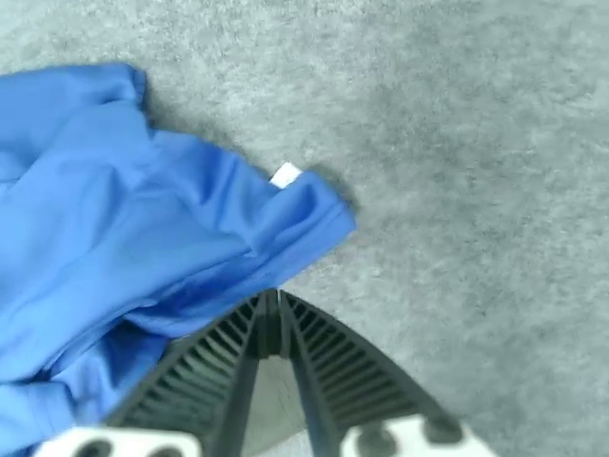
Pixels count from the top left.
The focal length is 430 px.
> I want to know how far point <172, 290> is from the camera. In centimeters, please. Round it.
The estimated depth of point <172, 290> from the camera is 23 cm.
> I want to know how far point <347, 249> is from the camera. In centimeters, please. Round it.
The estimated depth of point <347, 249> from the camera is 26 cm.
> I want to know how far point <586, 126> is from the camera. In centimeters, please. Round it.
The estimated depth of point <586, 126> from the camera is 25 cm.
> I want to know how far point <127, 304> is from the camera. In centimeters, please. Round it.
The estimated depth of point <127, 304> from the camera is 21 cm.
